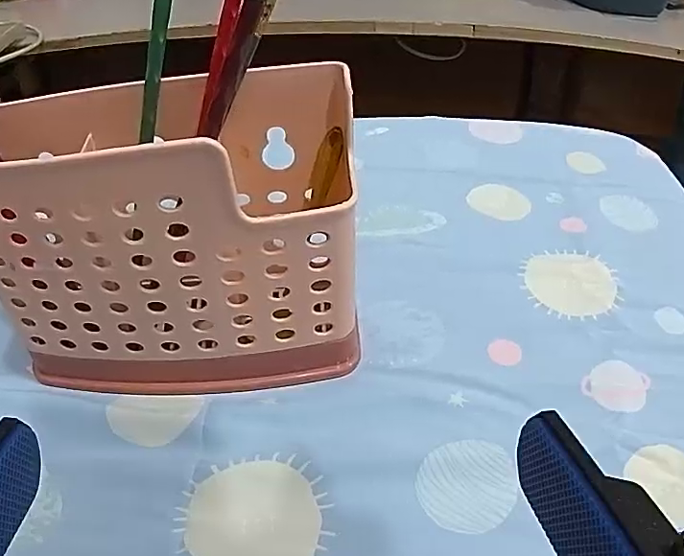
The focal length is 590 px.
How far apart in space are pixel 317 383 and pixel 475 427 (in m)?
0.084

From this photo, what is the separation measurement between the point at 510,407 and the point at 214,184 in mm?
181

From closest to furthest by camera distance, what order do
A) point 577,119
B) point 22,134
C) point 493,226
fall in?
point 22,134, point 493,226, point 577,119

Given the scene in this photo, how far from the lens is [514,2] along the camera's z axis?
0.719 metres

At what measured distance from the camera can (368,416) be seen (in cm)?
28.7

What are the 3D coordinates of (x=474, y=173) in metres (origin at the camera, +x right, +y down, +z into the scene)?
(0.103, -0.080, 0.449)

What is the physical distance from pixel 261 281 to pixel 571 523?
18.9 centimetres

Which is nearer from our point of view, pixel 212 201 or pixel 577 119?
pixel 212 201

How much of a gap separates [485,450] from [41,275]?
8.79 inches

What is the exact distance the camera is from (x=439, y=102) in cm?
81.8

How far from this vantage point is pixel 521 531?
239mm

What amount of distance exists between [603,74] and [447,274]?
23.56 inches

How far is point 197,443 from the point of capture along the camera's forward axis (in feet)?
0.907

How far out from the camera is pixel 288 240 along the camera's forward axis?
24.6cm

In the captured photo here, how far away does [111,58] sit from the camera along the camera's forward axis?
0.768m

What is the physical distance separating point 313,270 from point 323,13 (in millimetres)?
497

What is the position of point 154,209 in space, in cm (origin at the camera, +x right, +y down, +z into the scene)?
(-7.3, -2.7, 22.6)

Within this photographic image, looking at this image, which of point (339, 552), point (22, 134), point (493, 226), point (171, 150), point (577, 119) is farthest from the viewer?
point (577, 119)

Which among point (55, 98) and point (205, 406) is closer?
point (55, 98)

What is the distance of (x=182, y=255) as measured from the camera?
0.812 ft

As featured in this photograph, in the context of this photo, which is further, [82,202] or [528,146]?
[528,146]

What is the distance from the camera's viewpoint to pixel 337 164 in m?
0.277

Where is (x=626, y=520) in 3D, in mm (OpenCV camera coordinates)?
(44, 37, 78)
